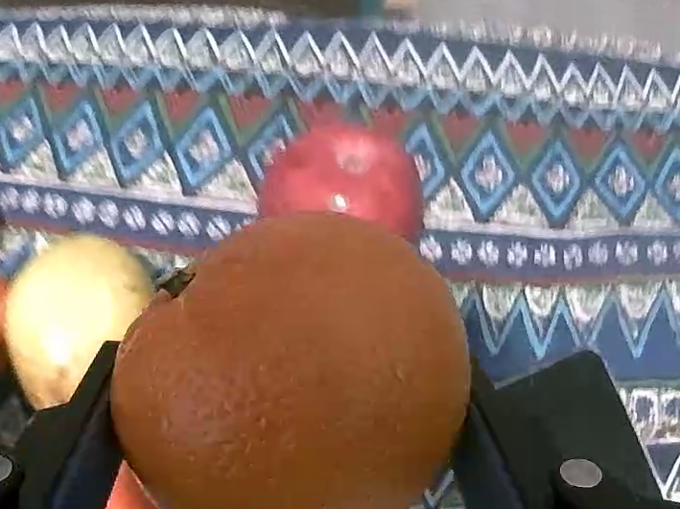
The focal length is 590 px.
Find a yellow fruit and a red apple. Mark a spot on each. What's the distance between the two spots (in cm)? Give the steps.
Yellow fruit: at (79, 295), depth ≈ 21.3 cm
Red apple: at (350, 170), depth ≈ 22.6 cm
Offset across the image ≈ 11.3 cm
Depth offset = 22.6 - 21.3 = 1.3 cm
Distance = sqrt(offset across the image^2 + depth offset^2) = sqrt(11.3^2 + 1.3^2) = 11.4 cm
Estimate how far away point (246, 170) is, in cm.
29.6
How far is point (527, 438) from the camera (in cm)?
7.9
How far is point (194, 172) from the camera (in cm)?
29.6
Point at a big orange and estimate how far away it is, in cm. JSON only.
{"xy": [287, 403], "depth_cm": 7.4}
